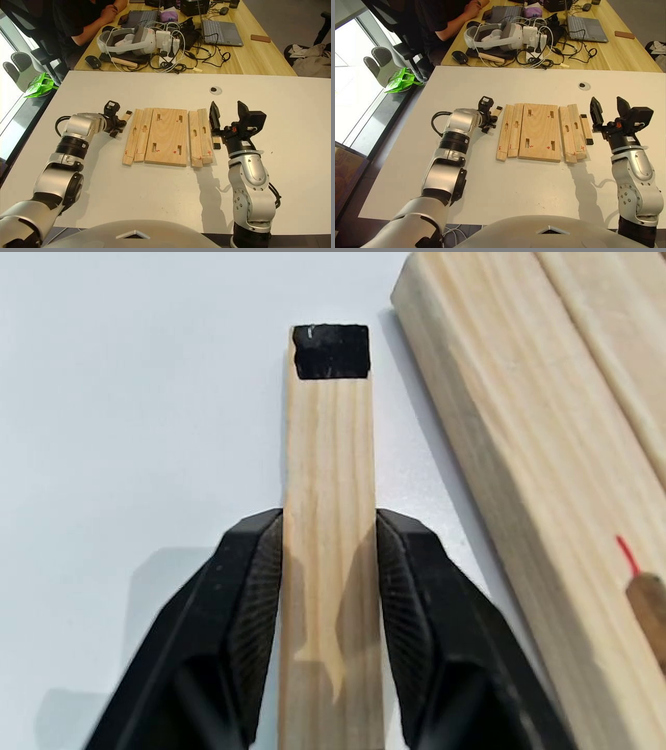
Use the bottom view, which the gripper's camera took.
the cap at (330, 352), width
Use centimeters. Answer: 2.4 centimeters
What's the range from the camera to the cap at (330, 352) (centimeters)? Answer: 10.5 centimeters
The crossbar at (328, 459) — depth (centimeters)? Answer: 9.8 centimeters
